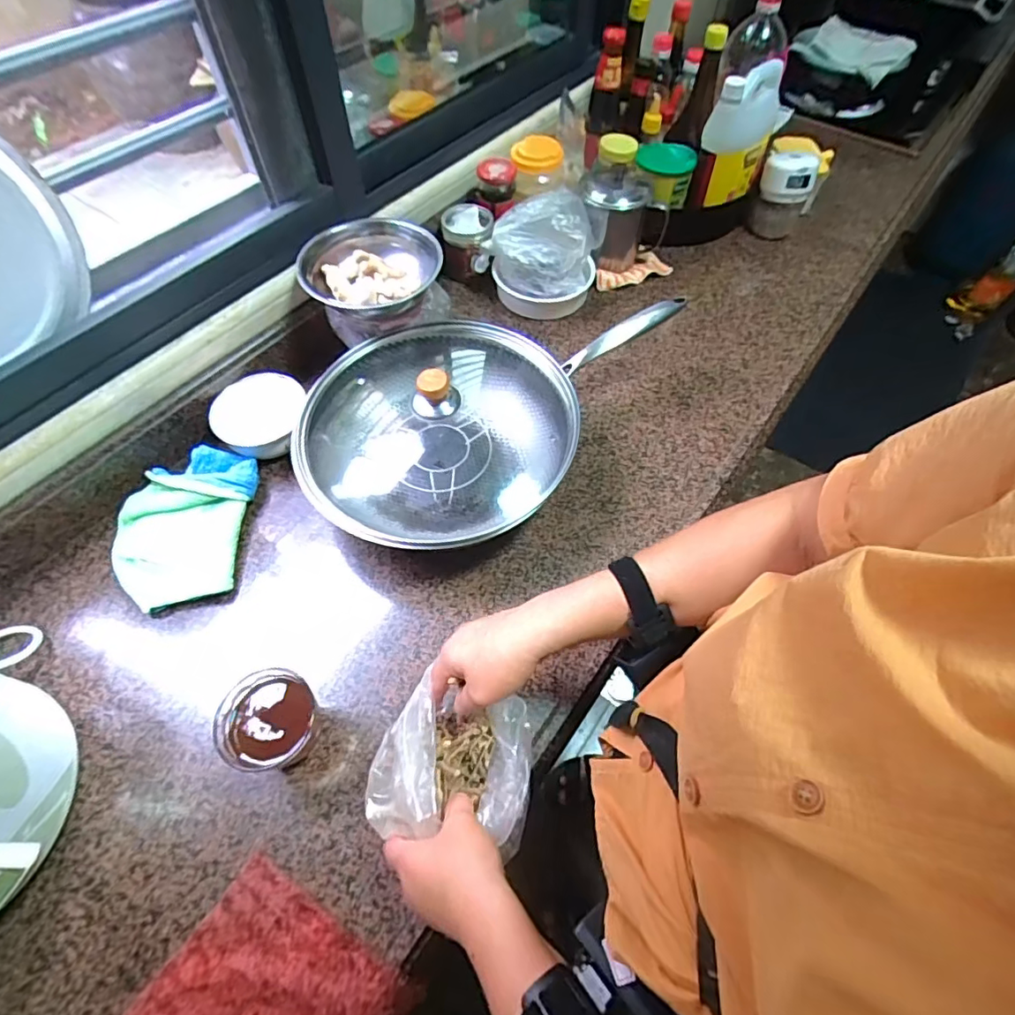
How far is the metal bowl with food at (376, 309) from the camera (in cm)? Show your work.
Opposite edges: (304, 291), (442, 247)
Real span ≈ 19.7 cm
Span in the image = sqrt((442 - 304)^2 + (291 - 247)^2) = 145 px
Focal length ≈ 540 px
Depth = focal length * real span / span in the image = 540 * 19.7 / 145 = 73.4 cm
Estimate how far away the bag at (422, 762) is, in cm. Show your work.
Opposite edges: (431, 667), (402, 838)
Real span ≈ 16.0 cm
Span in the image = sqrt((431 - 402)^2 + (838 - 667)^2) = 173 px
Depth = focal length * real span / span in the image = 540 * 16.0 / 173 = 49.9 cm
